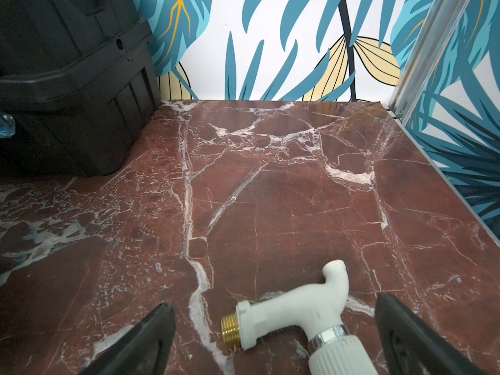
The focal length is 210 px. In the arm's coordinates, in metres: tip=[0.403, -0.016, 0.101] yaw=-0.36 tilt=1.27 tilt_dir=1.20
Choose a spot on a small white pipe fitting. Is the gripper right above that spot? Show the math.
Small white pipe fitting: pixel (291, 318)
Spot straight below the gripper: (269, 348)
Gap right in the image ≈ 0.015 m
Gap up in the image ≈ 0.013 m
Image right, in the arm's axes = (cos(yaw), sin(yaw)) = (cos(-0.36), sin(-0.36)) = (0.936, -0.352)
Image up, in the arm's axes = (-sin(yaw), cos(yaw)) = (0.352, 0.936)
Move = gap right × image right + gap up × image up = 0.015 × (0.936, -0.352) + 0.013 × (0.352, 0.936) = (0.019, 0.007) m
New position = tip + move = (0.403, -0.016) + (0.019, 0.007) = (0.422, -0.009) m
Length of the move = √(0.019² + 0.007²) = 0.02025 m
Lined up (within 0.02 m)? 0.02025 ≥ 0.02, so no
